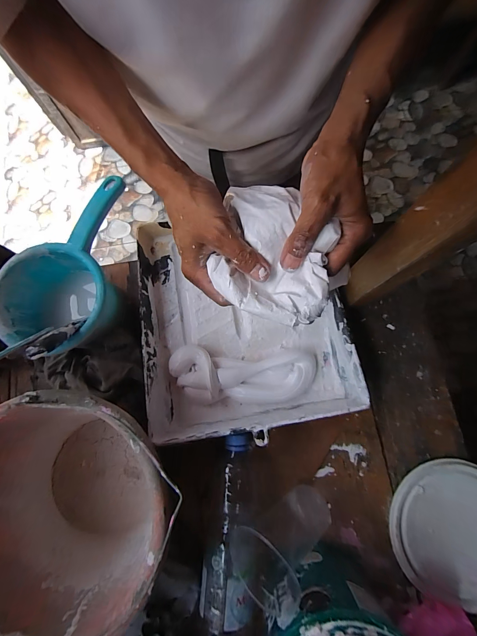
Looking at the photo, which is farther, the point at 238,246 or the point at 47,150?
the point at 47,150

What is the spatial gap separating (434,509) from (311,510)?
173mm

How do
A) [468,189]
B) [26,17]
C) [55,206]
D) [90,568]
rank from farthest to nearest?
[55,206]
[90,568]
[26,17]
[468,189]

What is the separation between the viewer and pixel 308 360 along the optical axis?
446 millimetres

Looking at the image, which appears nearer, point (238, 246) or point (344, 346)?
point (238, 246)

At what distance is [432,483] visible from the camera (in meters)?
0.419

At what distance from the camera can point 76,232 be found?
386 millimetres

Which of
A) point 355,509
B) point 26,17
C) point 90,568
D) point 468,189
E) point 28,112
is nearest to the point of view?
point 468,189

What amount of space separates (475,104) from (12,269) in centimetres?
202.6

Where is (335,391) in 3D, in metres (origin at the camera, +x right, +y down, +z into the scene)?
(0.147, 0.111, 0.445)

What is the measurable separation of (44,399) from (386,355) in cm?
46.8

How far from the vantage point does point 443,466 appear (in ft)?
1.391

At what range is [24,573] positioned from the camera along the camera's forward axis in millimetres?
349

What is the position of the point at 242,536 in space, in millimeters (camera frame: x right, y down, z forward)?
(6, 280, 383)

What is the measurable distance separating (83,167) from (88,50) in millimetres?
1411

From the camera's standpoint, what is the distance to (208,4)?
7.30 inches

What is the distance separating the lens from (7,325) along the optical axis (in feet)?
1.224

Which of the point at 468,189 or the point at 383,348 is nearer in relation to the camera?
the point at 468,189

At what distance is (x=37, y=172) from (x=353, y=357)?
1799 mm

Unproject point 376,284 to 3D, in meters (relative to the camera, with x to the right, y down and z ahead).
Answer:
(0.161, -0.039, 0.340)

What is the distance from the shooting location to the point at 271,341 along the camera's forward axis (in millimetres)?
464

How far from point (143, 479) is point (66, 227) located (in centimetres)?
134.3

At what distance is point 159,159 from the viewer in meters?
0.247
